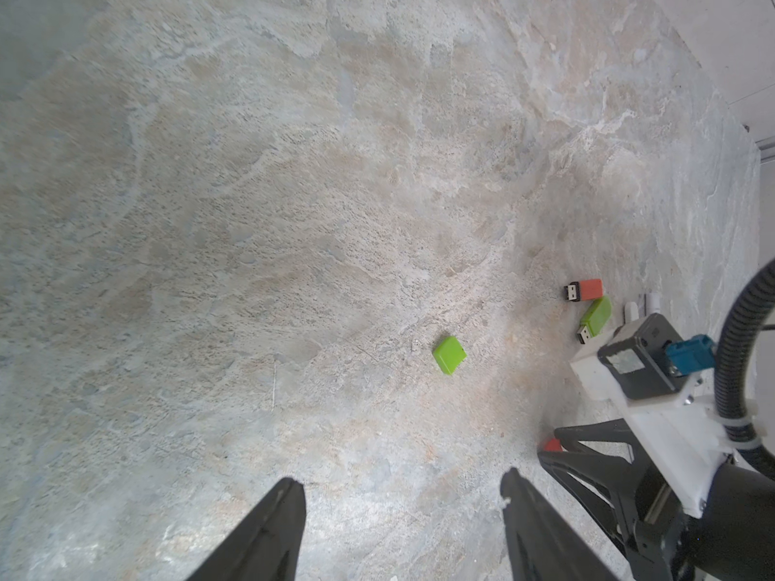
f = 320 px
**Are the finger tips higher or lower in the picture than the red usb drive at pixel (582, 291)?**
lower

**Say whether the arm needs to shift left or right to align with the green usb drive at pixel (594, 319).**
right

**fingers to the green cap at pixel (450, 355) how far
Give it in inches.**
roughly 4.6 in

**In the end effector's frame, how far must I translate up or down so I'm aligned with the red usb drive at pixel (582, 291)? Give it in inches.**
1.3 in down

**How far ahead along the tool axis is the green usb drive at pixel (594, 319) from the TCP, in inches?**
roughly 7.7 in

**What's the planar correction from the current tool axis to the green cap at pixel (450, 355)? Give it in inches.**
1.1 in right, 1.3 in down

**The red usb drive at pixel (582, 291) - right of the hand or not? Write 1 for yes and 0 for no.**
1

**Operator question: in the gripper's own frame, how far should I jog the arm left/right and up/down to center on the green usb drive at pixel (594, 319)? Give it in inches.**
6.8 in right, 2.2 in down

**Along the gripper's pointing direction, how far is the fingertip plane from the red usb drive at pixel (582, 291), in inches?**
roughly 7.8 in

